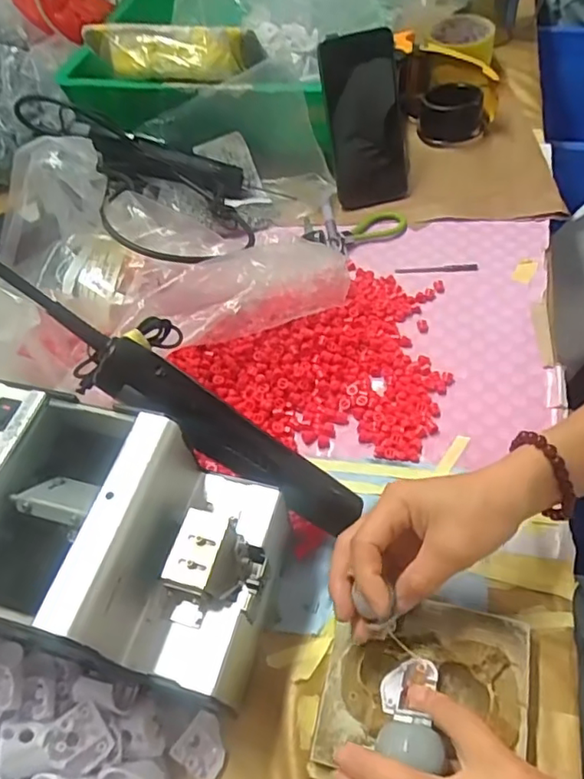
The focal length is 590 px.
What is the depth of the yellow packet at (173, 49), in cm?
66.1
